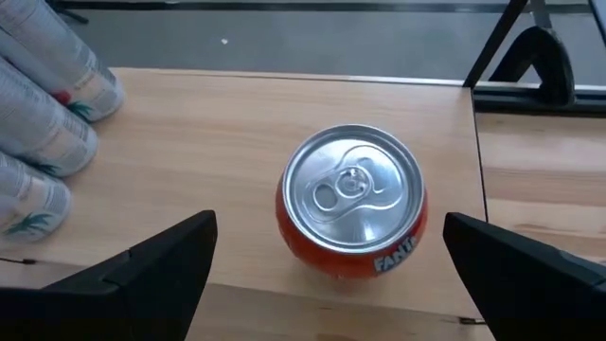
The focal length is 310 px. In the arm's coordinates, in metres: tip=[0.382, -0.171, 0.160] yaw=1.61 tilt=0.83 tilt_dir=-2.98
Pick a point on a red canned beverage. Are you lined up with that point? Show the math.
Red canned beverage: at (352, 194)
Spot straight below the gripper: (342, 246)
Gap right in the picture ≈ 0.006 m
Gap up in the picture ≈ 0.026 m
Picture right, in the arm's axes = (cos(yaw), sin(yaw)) = (cos(1.61), sin(1.61)) = (-0.039, 0.999)
Picture up, in the arm's axes = (-sin(yaw), cos(yaw)) = (-0.999, -0.039)
Move = gap right × picture right + gap up × picture up = 0.006 × (-0.039, 0.999) + 0.026 × (-0.999, -0.039) = (-0.026, 0.005) m
Goal = tip + move = (0.382, -0.171) + (-0.026, 0.005) = (0.356, -0.166) m
Distance to move = √((-0.026)² + 0.005²) = 0.026 m
Lined up (within 0.02 m)? 0.026 ≥ 0.02, so no
